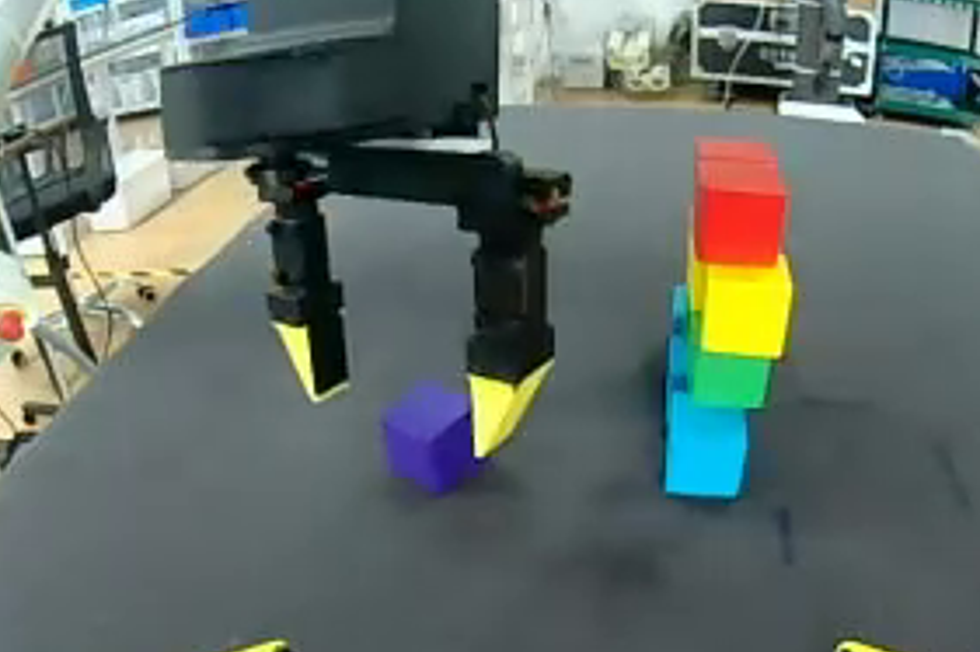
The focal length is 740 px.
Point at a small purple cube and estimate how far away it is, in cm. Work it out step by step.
Position in the image: (423, 430)
Edge pixels: (421, 385), (438, 491)
Apparent span = sqrt((438 - 421)^2 + (491 - 385)^2) = 107 px
Physical span: about 4.4 cm
Depth = focal length * physical span / apparent span = 740 * 4.4 / 107 = 30.4 cm
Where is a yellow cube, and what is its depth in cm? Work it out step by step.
Position in the image: (744, 301)
Edge pixels: (691, 301), (789, 308)
Apparent span = sqrt((789 - 691)^2 + (308 - 301)^2) = 98 px
Physical span: about 3.5 cm
Depth = focal length * physical span / apparent span = 740 * 3.5 / 98 = 26.4 cm
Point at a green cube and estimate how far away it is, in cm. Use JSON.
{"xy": [734, 385], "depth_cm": 27.3}
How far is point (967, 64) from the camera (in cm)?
366.5
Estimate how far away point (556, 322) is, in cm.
40.5
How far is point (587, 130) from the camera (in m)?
0.70
